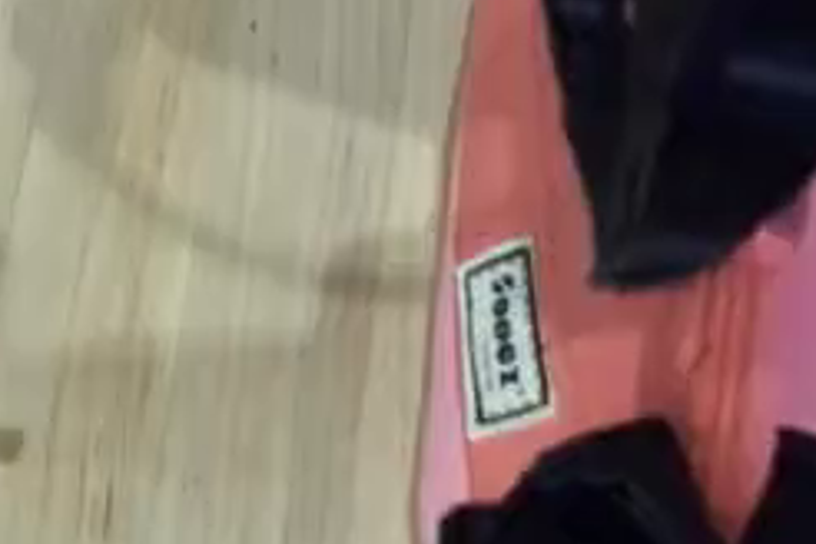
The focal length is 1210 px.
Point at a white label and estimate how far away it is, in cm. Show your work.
Position in the image: (499, 300)
Opposite edges: (497, 252), (511, 427)
Apparent size = sqrt((511 - 497)^2 + (427 - 252)^2) = 176 px
Physical size: about 3.2 cm
Distance = focal length * physical size / apparent size = 1210 * 3.2 / 176 = 22.0 cm
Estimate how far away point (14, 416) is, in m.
0.282
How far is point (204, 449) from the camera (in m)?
0.280
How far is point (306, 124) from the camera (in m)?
0.305
